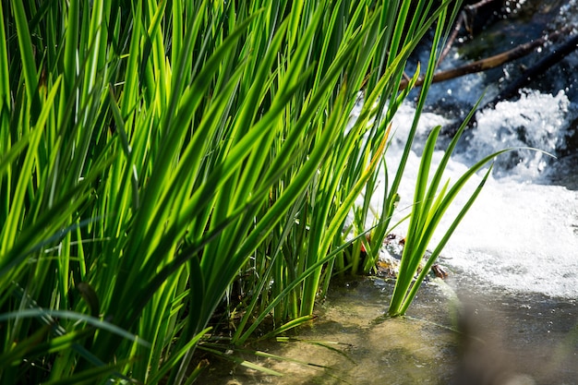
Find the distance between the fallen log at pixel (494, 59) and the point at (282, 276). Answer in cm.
The distance is about 181 cm.
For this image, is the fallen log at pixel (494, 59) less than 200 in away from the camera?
Yes
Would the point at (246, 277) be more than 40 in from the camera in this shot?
Yes
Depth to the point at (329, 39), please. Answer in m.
The point at (329, 39) sits about 1.82 m away.
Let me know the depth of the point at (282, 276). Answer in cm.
Approximately 188 cm.
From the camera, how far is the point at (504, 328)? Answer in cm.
Somewhere near 191 cm.
